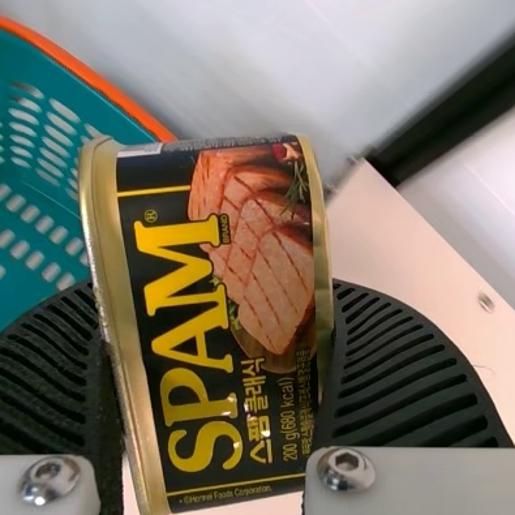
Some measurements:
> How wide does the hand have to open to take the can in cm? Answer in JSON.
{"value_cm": 4.8}
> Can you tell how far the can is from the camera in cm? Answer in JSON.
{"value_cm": 10.2}
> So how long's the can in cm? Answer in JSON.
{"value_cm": 8.0}
